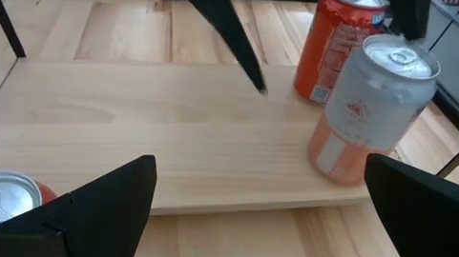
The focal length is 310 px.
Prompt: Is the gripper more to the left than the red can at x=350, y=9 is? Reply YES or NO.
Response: YES

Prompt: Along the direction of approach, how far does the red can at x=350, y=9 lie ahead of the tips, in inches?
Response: 7.9

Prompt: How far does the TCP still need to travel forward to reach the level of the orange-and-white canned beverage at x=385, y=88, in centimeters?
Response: 11.7

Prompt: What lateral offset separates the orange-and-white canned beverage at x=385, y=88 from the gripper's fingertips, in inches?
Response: 3.8 right

